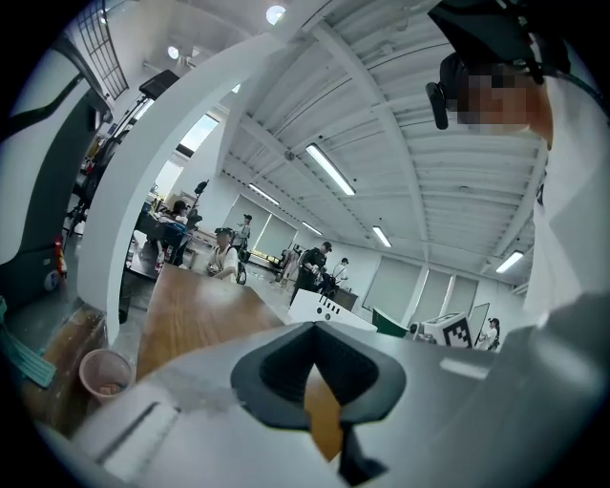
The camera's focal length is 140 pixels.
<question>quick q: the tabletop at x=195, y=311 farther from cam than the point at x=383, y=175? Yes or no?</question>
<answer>No.</answer>
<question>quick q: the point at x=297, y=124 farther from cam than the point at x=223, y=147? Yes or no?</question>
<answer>No.</answer>
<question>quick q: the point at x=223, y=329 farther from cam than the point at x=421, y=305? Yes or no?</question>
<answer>No.</answer>
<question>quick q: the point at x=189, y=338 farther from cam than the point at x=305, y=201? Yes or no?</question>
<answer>No.</answer>
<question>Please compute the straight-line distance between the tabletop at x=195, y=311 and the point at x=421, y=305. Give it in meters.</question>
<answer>5.07</answer>
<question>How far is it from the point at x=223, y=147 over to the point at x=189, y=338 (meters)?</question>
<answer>3.91</answer>
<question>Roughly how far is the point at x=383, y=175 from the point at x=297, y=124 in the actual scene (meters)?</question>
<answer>1.62</answer>
